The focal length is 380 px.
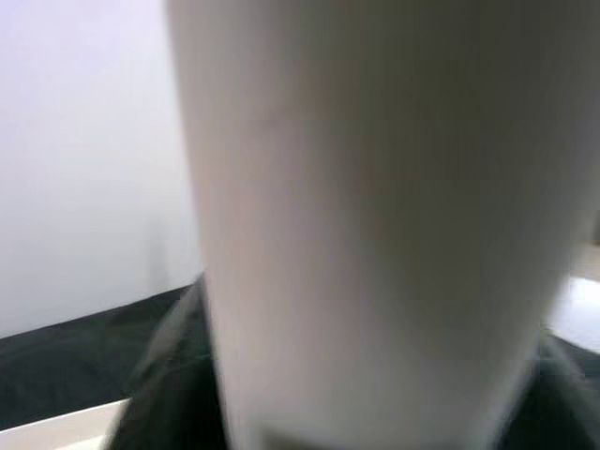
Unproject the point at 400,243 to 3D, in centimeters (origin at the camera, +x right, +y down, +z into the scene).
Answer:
(2.0, 0.3, 7.4)

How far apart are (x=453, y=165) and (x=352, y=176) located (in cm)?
1.8

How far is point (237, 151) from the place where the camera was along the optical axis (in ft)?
0.29

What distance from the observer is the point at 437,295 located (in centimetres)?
7.5

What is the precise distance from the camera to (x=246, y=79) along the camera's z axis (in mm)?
84

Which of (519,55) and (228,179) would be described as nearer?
(519,55)

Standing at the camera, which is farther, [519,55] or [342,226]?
[342,226]

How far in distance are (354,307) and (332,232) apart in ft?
0.05

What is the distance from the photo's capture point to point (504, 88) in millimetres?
61

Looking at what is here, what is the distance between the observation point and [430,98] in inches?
2.61

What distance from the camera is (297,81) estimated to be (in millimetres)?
75

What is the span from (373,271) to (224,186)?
4.1 centimetres

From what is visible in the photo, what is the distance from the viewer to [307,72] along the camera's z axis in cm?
7.4

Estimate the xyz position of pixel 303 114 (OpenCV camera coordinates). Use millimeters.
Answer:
(1, -22, 76)

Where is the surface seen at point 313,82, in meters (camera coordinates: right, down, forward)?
(0.003, -0.028, 0.073)

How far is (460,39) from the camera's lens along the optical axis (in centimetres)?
6.2

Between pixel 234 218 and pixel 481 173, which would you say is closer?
pixel 481 173

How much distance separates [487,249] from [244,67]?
0.207 feet

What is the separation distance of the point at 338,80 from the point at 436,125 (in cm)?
2.0

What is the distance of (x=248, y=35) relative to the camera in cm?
8.2

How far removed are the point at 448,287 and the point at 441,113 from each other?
3.3cm
